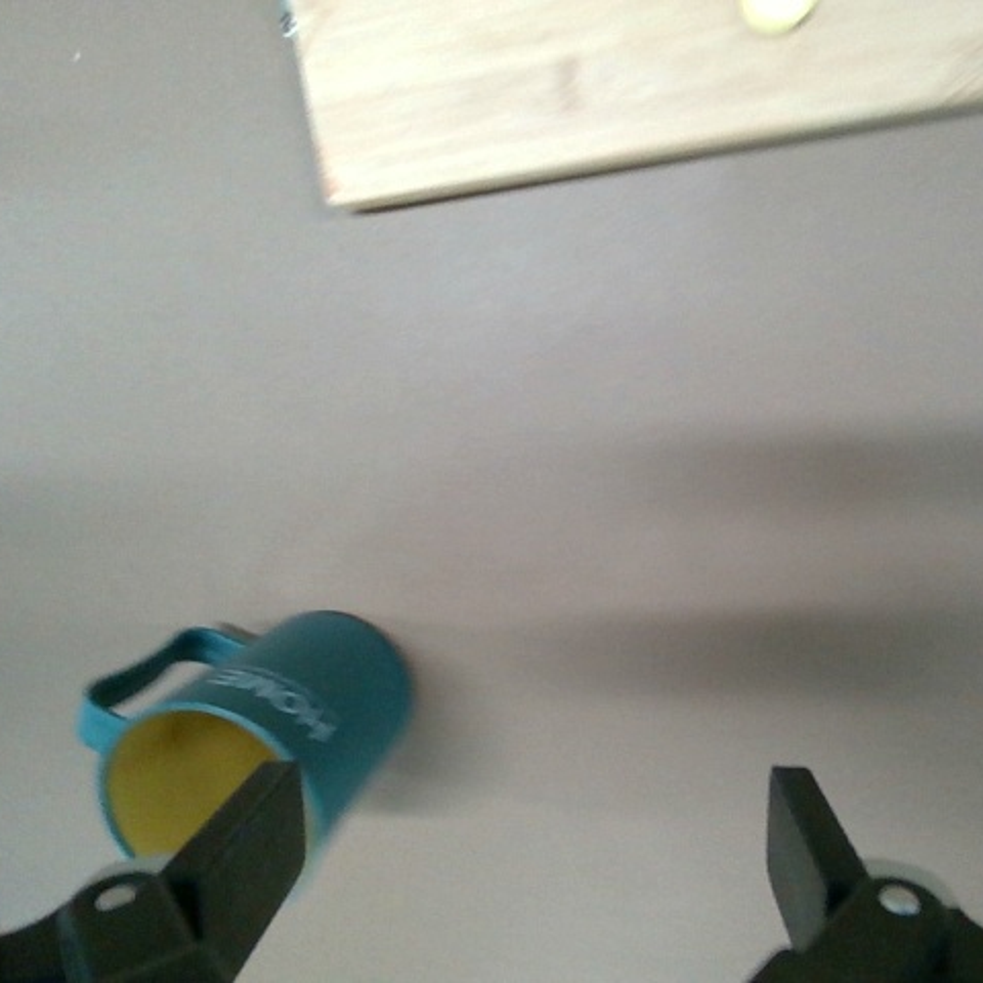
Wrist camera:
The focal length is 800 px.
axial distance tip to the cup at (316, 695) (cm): 13.0
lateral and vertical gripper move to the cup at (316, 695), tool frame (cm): 9.3 left, 3.1 down
